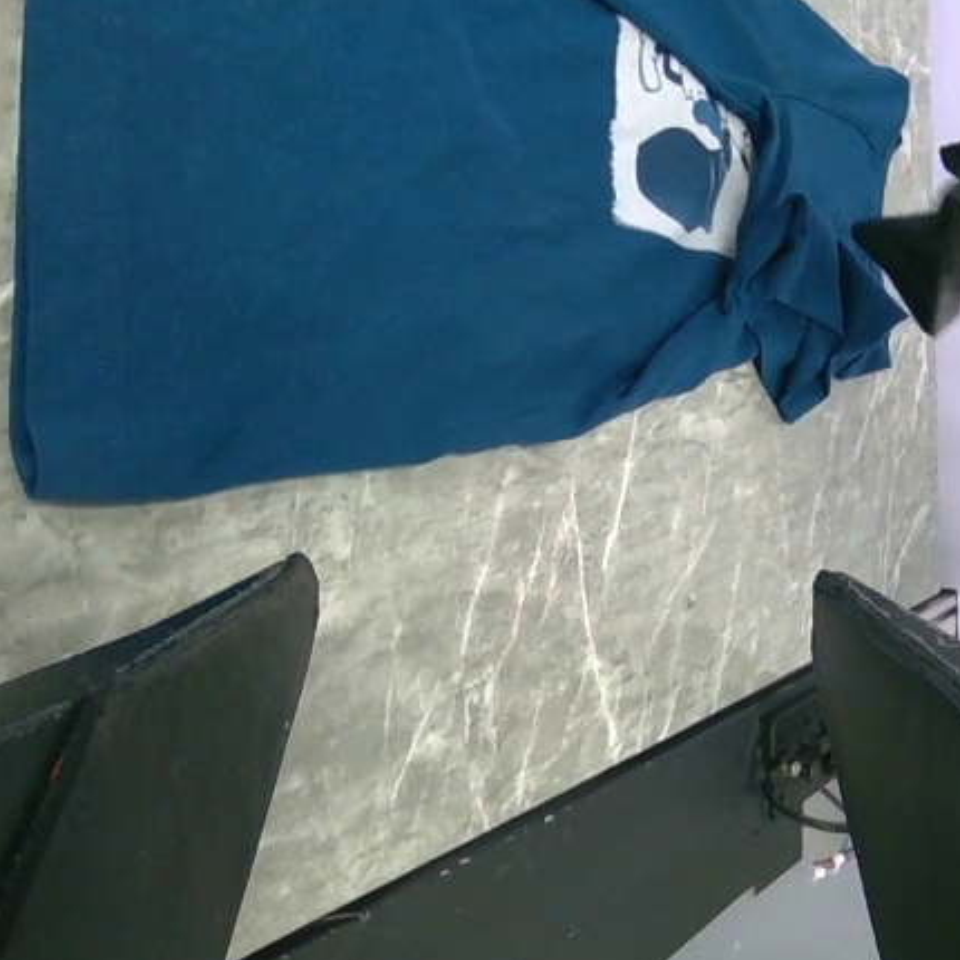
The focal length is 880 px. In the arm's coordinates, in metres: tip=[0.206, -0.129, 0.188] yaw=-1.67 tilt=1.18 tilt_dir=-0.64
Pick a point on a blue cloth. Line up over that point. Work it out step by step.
Blue cloth: at (371, 206)
Spot straight below the gripper: (119, 547)
Gap right in the picture ≈ 0.082 m
Gap up in the picture ≈ 0.126 m
Picture right, in the arm's axes = (cos(yaw), sin(yaw)) = (cos(-1.67), sin(-1.67)) = (-0.099, -0.995)
Picture up, in the arm's axes = (-sin(yaw), cos(yaw)) = (0.995, -0.099)
Move = gap right * picture right + gap up * picture up = 0.082 * (-0.099, -0.995) + 0.126 * (0.995, -0.099) = (0.117, -0.094) m
New position = tip + move = (0.206, -0.129) + (0.117, -0.094) = (0.323, -0.223) m
Distance to move = sqrt(0.117^2 + (-0.094)^2) = 0.150 m
Lined up before moving (within 0.02 m)? 0.150 >= 0.02, so no
